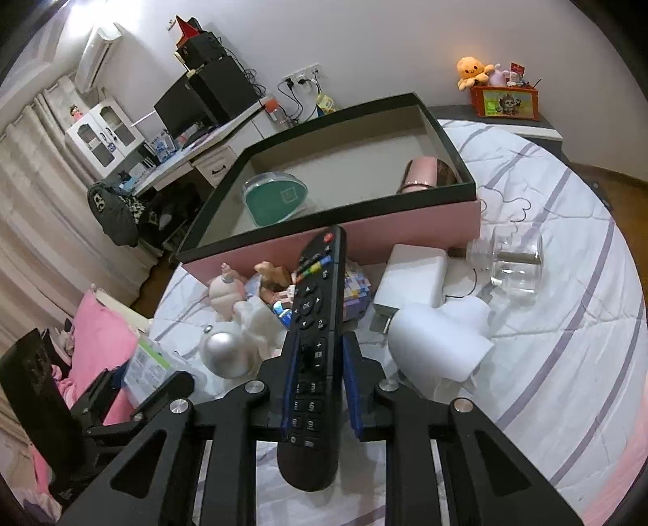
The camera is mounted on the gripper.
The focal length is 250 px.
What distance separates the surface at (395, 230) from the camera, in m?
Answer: 0.160 m
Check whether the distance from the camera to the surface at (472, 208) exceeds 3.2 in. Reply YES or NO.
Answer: YES
